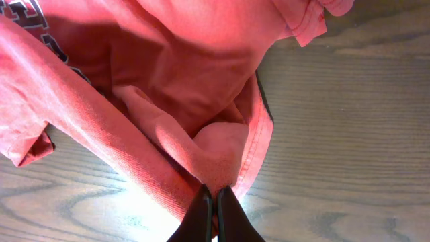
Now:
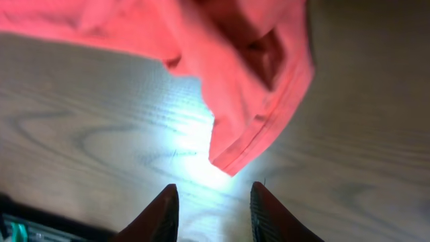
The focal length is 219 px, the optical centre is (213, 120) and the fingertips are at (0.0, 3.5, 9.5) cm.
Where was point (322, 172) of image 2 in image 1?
[300, 207]
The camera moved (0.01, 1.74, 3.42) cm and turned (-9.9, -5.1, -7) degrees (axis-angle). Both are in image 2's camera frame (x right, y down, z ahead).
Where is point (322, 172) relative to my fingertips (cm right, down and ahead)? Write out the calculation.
In image 1: (300, 207)
Lens distortion: small, but the shift is too small to rely on once the turn is undone
Depth ≈ 23.1 cm
Right of the camera ≈ 11.7 cm
Down from the camera ≈ 5.6 cm
Offset = (right, down, depth) - fingertips = (11.7, 5.6, 23.1) - (0.0, 3.5, 9.5) = (11.7, 2.1, 13.6) cm
Between the fingers? no
